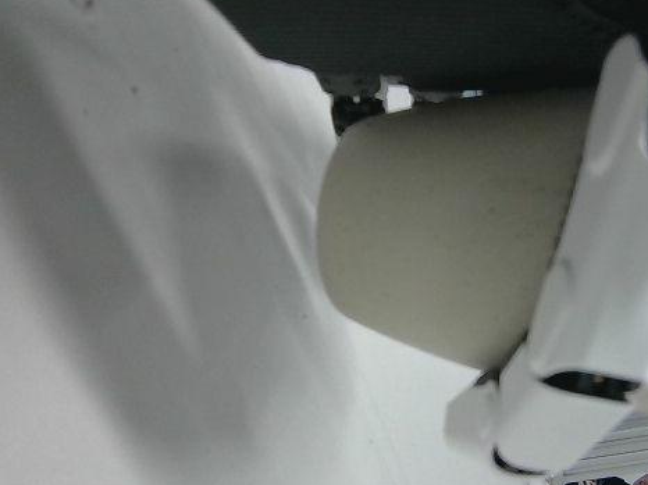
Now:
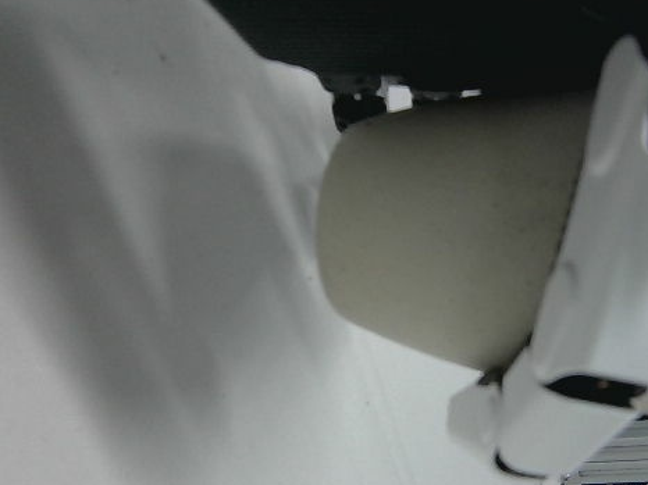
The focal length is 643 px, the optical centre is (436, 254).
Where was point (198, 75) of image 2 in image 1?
[173, 106]
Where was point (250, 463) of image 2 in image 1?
out of view
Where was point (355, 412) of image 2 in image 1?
[361, 452]
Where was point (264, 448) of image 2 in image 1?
out of view
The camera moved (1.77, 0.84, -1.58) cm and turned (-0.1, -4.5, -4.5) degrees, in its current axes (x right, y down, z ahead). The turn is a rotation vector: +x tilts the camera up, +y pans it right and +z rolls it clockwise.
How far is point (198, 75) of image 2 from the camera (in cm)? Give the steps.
In image 1: (173, 106)
Lens distortion: small
With the camera's turn undone = (173, 106) rotated by (0.1, 4.5, 4.5) degrees = (242, 91)
Disparity in x = 242 - 198 = 44 px
Pixels from centre = 242 - 436 = -194 px
Depth = (focal length * move right - pixels from centre * move ahead) / disparity = (643 * 1.77 - (-194) * (-1.58)) / 44 = (1138.11 - 306.52) / 44 = 831.59 / 44 = 18.9 cm
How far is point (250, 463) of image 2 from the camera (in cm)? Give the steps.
In image 1: out of view, so can't triangulate
Estimated depth ≈ 18.7 cm
